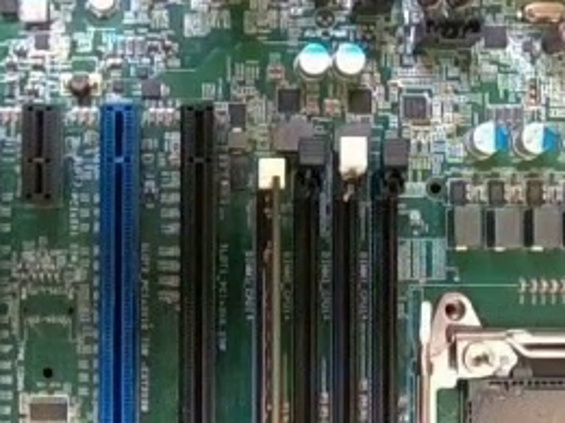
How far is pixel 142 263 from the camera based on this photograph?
22.5cm

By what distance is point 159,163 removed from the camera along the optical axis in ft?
0.747

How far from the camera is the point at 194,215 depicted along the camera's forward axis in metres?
0.217

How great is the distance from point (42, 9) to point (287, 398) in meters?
0.121

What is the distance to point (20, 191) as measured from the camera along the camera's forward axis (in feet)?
0.705

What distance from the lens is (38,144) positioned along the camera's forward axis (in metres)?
0.216

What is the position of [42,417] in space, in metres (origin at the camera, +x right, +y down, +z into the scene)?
(-0.063, 0.054, 0.219)

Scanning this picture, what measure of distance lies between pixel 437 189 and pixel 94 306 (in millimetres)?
96

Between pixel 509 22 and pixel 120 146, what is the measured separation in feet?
0.359

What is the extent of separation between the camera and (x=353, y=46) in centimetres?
22.5

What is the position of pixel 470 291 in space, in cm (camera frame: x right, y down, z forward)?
(5.0, 2.2, 23.0)

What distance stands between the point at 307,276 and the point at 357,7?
0.235 feet

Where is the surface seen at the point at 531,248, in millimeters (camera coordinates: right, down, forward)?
(65, 10, 229)

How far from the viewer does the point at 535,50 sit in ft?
0.778

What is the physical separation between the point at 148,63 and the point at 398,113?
0.068 meters

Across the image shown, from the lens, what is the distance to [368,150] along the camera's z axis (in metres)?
0.230

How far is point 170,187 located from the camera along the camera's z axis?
227 millimetres

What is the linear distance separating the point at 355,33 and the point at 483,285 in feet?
0.248
